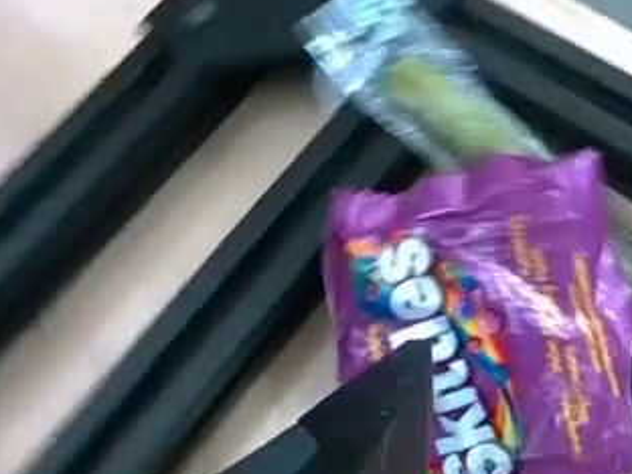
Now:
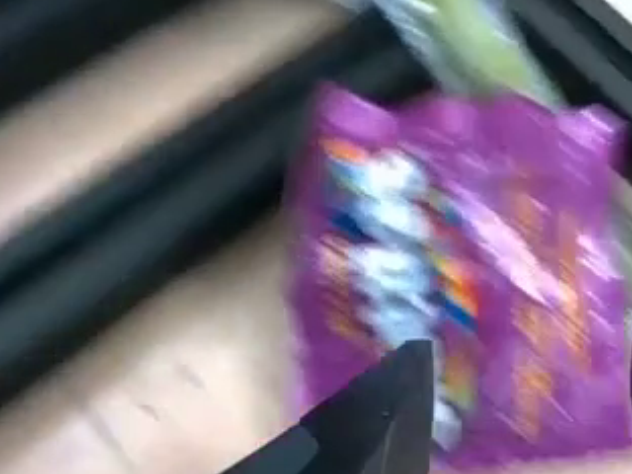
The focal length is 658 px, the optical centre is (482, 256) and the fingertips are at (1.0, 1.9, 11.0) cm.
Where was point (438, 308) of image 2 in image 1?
[468, 363]
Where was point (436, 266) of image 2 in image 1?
[460, 327]
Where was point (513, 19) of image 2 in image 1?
[486, 83]
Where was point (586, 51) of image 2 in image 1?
[558, 95]
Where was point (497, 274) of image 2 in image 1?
[515, 321]
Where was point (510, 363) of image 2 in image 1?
[545, 396]
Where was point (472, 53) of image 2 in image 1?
[454, 127]
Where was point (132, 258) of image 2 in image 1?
[204, 375]
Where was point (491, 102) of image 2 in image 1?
[477, 168]
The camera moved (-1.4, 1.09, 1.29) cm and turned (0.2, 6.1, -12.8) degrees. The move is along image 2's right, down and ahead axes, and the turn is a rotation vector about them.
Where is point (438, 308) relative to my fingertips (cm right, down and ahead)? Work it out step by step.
Match in image 1: (468, 363)
Lens distortion: small
Without the rotation = (468, 363) rotated by (-0.2, -6.1, 12.8) degrees = (374, 353)
Disparity in x = 374 - 438 = -64 px
Pixels from centre = 374 - 482 = -108 px
Depth = (focal length * move right - pixels from centre * move ahead) / disparity = (658 * (-1.4) - (-108) * 1.29) / (-64) = (-921.2 - (-139.32)) / (-64) = -781.88 / (-64) = 12.2 cm
Right of the camera = (x - centre x) * depth / focal length = (438 - 482) * 12.2 / 658 = -0.8 cm
Down from the camera = (y - centre y) * depth / focal length = (308 - 256) * 12.2 / 658 = 1.0 cm
From the fingertips = (right, down, depth) - fingertips = (-0.8, 1.0, 12.2) - (1.0, 1.9, 11.0) = (-1.8, -0.9, 1.2) cm
If I closed now, would that point be between the fingertips? maybe
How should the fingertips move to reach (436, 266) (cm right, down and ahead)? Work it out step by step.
Match in image 1: (460, 327)
Lens distortion: small
Without the rotation = (460, 327) rotated by (-0.2, -6.1, 12.8) degrees = (374, 315)
Disparity in x = 374 - 436 = -62 px
Pixels from centre = 374 - 482 = -108 px
Depth = (focal length * move right - pixels from centre * move ahead) / disparity = (658 * (-1.4) - (-108) * 1.29) / (-62) = (-921.2 - (-139.32)) / (-62) = -781.88 / (-62) = 12.6 cm
Right of the camera = (x - centre x) * depth / focal length = (436 - 482) * 12.6 / 658 = -0.9 cm
Down from the camera = (y - centre y) * depth / focal length = (266 - 256) * 12.6 / 658 = 0.2 cm
From the fingertips = (right, down, depth) - fingertips = (-0.9, 0.2, 12.6) - (1.0, 1.9, 11.0) = (-1.9, -1.7, 1.6) cm
If I closed now, would that point be between the fingertips? no
